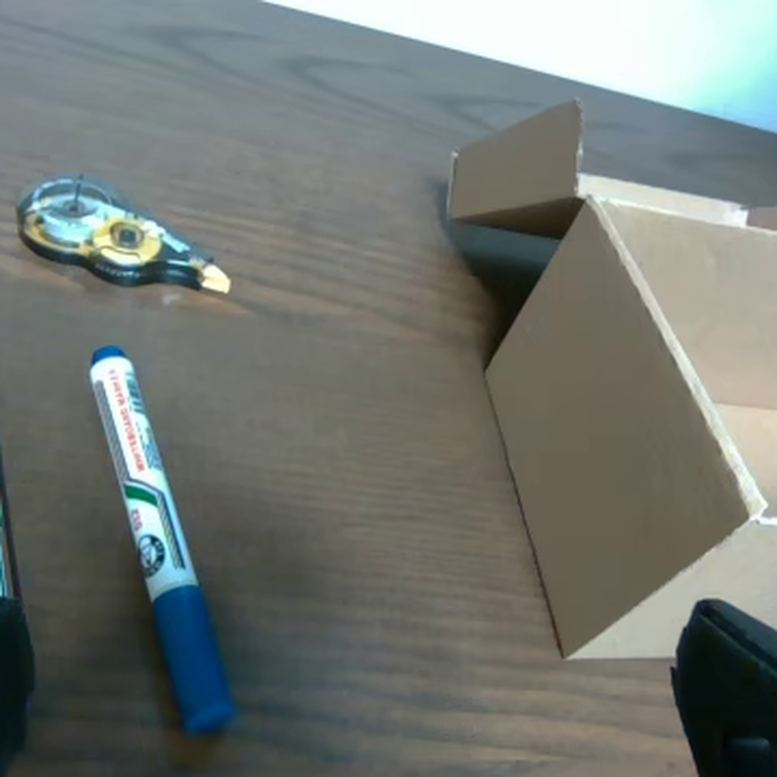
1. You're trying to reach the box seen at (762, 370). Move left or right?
Right
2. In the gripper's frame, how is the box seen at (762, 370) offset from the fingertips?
19.8 centimetres right; 6.5 centimetres down; 23.2 centimetres forward
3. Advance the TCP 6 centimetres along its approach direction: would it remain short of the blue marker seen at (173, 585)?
Yes
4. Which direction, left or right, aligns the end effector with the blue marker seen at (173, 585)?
Left
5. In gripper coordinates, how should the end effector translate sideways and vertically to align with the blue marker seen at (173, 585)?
5.1 centimetres left; 7.1 centimetres down
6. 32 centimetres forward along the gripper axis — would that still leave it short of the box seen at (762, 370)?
No
